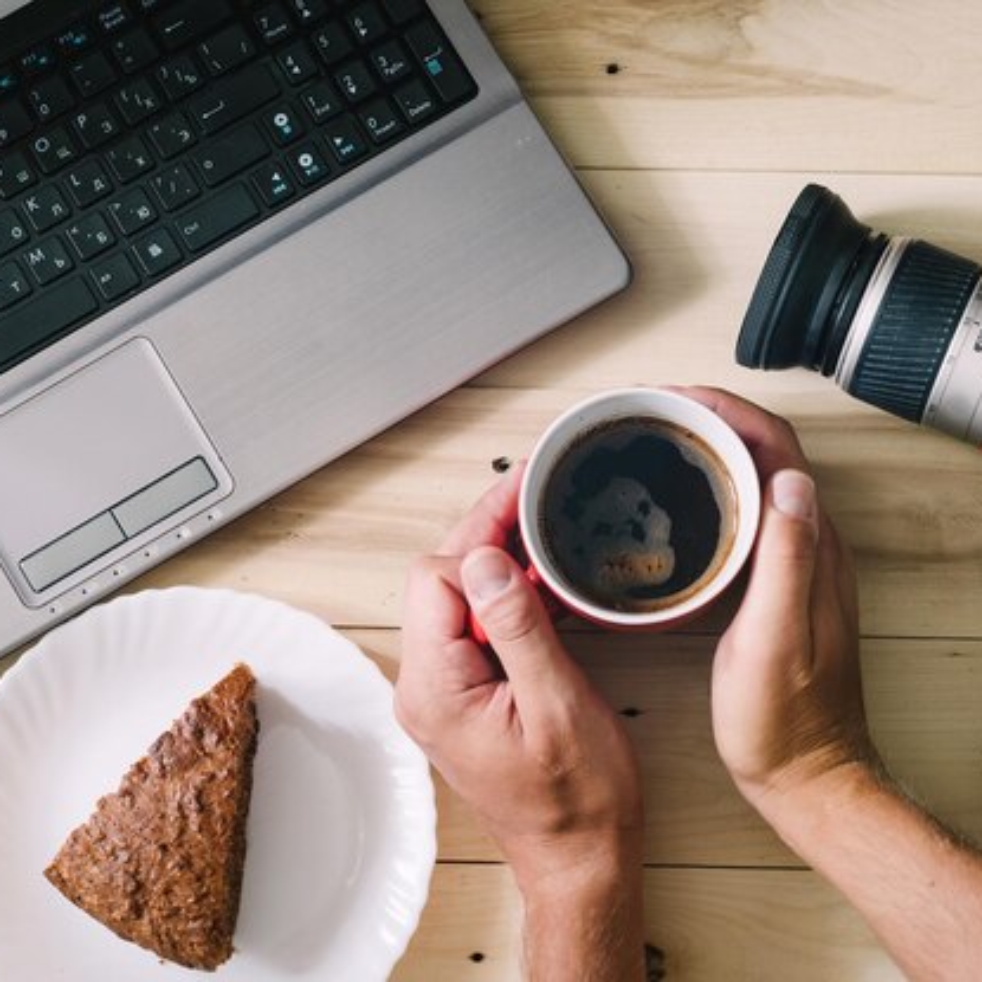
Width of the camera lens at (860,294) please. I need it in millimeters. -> 74mm
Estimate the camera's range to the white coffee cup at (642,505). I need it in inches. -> 29.8in
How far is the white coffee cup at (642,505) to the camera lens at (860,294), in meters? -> 0.116m
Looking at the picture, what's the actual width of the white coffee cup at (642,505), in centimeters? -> 8.5cm
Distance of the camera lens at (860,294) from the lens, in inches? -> 30.7in
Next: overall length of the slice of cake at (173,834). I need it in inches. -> 4.4in
